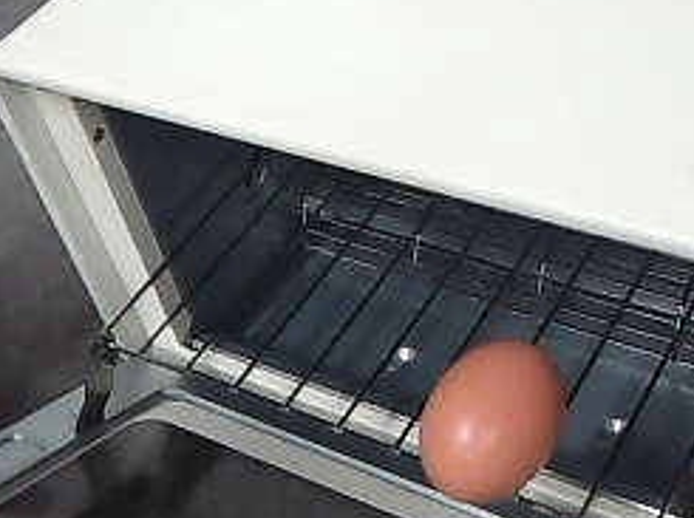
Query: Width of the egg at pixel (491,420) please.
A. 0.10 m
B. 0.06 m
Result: B.
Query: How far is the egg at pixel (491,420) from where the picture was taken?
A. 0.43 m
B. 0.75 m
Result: A.
